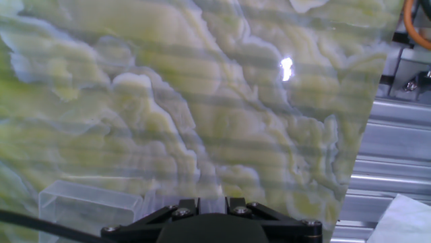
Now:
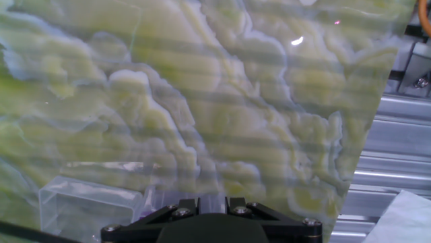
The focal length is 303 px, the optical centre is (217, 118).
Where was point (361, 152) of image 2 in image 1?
[357, 156]
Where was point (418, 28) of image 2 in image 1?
[404, 35]
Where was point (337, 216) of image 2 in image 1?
[336, 222]
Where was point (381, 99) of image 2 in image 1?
[373, 103]
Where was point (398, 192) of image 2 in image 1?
[394, 196]
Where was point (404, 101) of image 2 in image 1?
[395, 105]
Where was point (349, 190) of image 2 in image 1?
[346, 194]
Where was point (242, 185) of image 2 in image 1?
[241, 189]
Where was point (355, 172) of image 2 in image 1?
[351, 176]
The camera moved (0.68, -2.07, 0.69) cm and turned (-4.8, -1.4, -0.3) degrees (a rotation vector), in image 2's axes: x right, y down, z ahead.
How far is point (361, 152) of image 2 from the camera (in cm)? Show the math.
In image 1: (357, 156)
Lens distortion: small
With the camera's turn undone = (357, 156) rotated by (4.8, 1.4, 0.3) degrees = (365, 131)
Disparity in y = 131 − 152 = -21 px
Pixels from centre = 131 − 118 = 13 px
Depth = (focal length × move down − pixels from centre × move ahead) ÷ disparity = (303 × (-2.07) − 13 × 0.69) ÷ (-21) = (-627.21 − 8.97) ÷ (-21) = -636.18 ÷ (-21) = 30.3 cm
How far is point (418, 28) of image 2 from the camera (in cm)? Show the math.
In image 1: (404, 35)
Lens distortion: small
With the camera's turn undone = (404, 35) rotated by (4.8, 1.4, 0.3) degrees = (420, 6)
Disparity in y = 6 − 28 = -22 px
Pixels from centre = 6 − 118 = -112 px
Depth = (focal length × move down − pixels from centre × move ahead) ÷ disparity = (303 × (-2.07) − (-112) × 0.69) ÷ (-22) = (-627.21 − (-77.28)) ÷ (-22) = -549.93 ÷ (-22) = 25.0 cm
